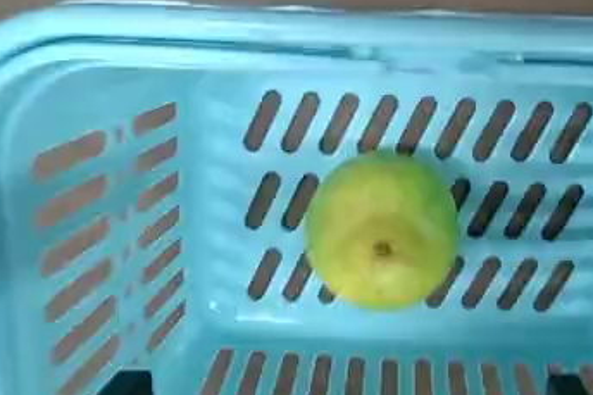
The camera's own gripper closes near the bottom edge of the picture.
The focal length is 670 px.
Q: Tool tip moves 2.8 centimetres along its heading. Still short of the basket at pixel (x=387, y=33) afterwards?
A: Yes
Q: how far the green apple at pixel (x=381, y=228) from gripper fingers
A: About 17.2 centimetres
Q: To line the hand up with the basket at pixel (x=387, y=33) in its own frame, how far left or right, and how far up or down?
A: Right by 0.7 centimetres, up by 8.3 centimetres
